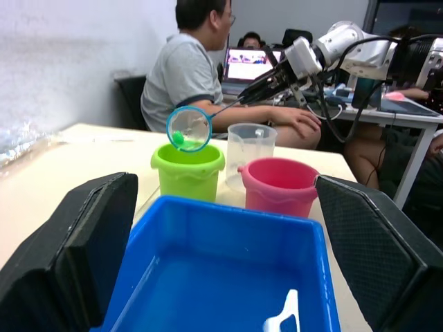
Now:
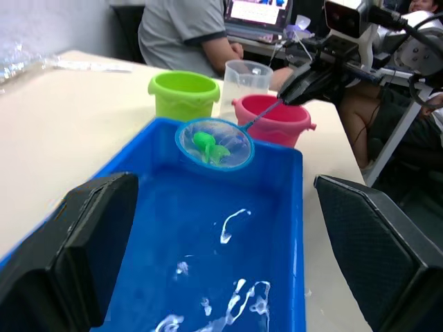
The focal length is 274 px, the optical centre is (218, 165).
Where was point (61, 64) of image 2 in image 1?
[67, 139]
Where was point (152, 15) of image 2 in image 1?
[152, 85]
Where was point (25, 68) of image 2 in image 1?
[31, 148]
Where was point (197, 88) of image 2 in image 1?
[201, 156]
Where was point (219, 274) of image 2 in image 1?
out of view
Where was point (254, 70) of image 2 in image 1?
[257, 132]
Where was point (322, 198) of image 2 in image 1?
on the gripper
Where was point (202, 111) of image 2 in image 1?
[208, 182]
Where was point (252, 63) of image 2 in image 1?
[255, 125]
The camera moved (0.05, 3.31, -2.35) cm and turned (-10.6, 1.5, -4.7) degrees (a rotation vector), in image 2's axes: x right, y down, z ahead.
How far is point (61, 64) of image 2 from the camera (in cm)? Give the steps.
In image 1: (67, 139)
Lens distortion: small
With the camera's turn undone = (67, 139) rotated by (10.6, -1.5, 4.7) degrees = (56, 72)
Disparity in y = 72 - 64 = 8 px, too small to triangulate
Depth by eye: about 73.9 cm
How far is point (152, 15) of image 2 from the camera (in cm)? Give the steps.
In image 1: (152, 85)
Lens distortion: small
With the camera's turn undone = (152, 85) rotated by (10.6, -1.5, 4.7) degrees = (148, 19)
Disparity in x = 148 - 152 = -4 px, too small to triangulate
Depth by eye: about 99.3 cm
